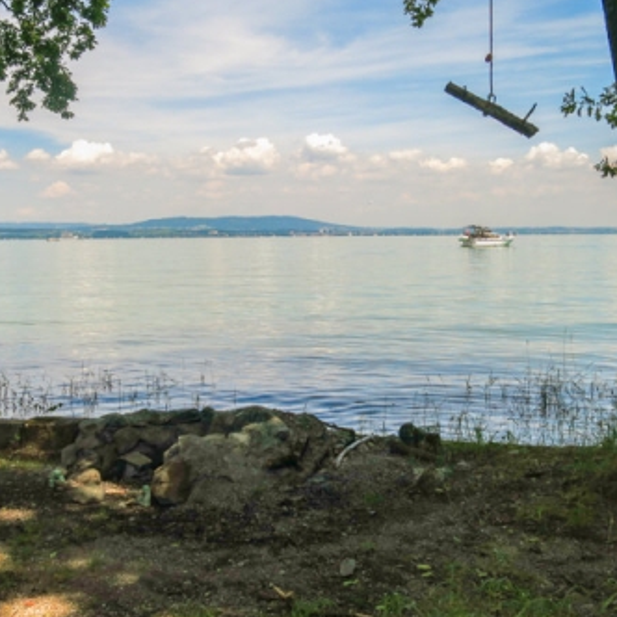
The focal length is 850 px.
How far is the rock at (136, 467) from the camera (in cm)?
713.5
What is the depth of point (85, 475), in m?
6.672
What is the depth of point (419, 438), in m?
7.699
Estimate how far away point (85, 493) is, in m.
6.324
